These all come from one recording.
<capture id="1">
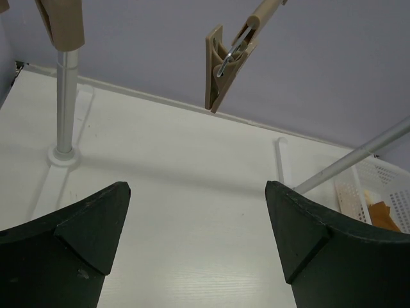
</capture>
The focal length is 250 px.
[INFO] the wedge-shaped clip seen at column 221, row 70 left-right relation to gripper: Right.
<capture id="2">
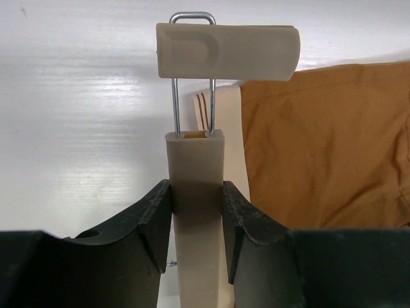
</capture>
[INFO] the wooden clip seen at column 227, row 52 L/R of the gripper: Right.
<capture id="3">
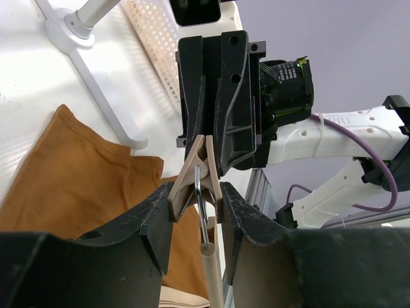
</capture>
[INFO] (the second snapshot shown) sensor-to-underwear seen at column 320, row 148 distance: 21.9 cm.
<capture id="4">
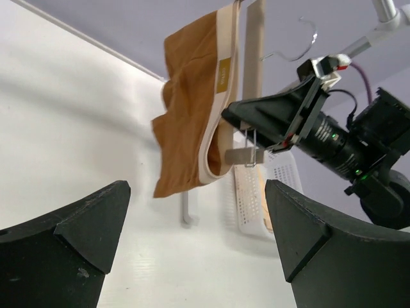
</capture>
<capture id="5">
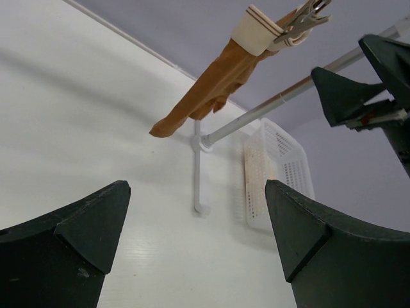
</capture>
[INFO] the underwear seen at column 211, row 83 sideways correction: Right by 1.3 cm.
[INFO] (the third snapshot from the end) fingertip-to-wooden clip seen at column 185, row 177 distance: 1.9 cm.
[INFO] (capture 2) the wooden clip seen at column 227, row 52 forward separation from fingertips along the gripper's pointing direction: 1.1 cm.
